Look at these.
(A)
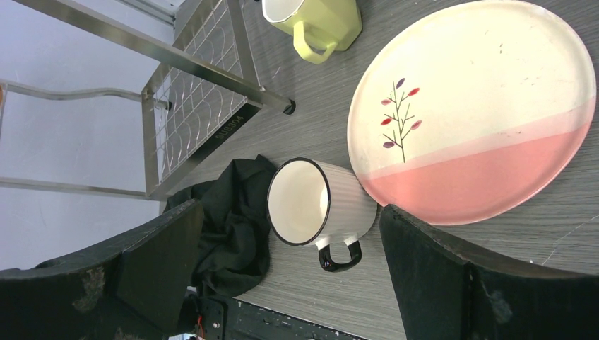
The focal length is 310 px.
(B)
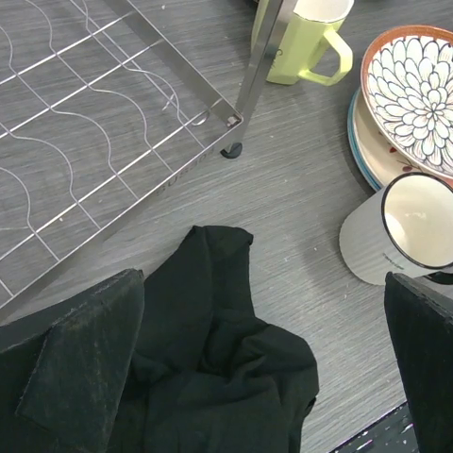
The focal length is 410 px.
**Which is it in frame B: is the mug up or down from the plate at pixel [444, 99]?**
down

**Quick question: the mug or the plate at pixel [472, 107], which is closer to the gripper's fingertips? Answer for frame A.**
the mug

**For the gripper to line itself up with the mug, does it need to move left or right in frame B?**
right

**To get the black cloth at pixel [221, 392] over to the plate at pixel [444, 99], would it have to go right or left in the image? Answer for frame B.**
right

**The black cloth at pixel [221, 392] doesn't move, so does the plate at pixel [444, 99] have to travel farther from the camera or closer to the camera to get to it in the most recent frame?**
closer

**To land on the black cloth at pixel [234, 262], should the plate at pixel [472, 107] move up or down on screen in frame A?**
down

